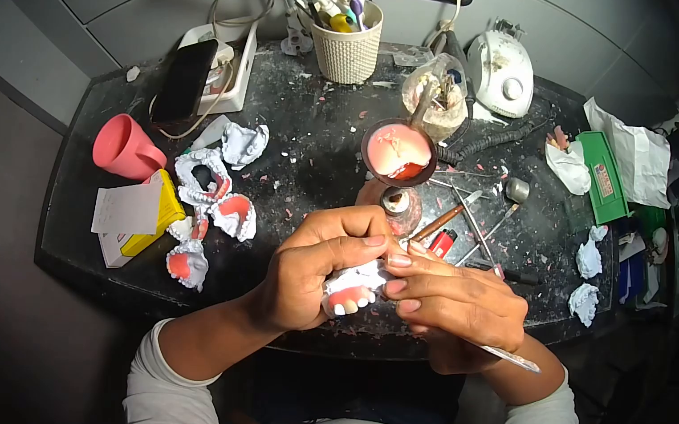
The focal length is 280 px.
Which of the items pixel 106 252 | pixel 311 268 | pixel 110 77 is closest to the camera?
pixel 311 268

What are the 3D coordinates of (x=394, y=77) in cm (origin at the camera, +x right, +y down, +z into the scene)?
(9.2, -21.2, 39.3)

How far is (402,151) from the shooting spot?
9.93 inches

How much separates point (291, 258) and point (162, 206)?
0.250m

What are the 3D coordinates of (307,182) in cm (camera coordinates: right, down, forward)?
(-4.1, -3.8, 35.0)

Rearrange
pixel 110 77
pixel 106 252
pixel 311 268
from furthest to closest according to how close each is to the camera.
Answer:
pixel 110 77 → pixel 106 252 → pixel 311 268

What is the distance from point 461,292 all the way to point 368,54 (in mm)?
318

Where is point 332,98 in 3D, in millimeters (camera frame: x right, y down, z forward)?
(-8, -168, 382)

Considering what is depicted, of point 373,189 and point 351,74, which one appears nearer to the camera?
point 373,189

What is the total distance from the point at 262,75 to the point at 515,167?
428mm

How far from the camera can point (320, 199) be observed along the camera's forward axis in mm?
344

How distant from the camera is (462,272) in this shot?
0.562ft

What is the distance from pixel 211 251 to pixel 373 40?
351mm

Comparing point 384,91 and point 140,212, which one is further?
point 384,91

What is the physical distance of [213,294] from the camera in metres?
0.336

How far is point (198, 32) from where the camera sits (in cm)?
36.6

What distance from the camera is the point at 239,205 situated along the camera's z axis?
322mm

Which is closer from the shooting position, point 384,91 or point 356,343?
point 356,343

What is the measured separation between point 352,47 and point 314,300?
298 mm

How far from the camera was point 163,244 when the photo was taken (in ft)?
1.071

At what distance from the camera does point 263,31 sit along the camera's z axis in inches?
15.72

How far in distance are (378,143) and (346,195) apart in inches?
4.17

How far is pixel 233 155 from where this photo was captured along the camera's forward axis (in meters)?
0.344
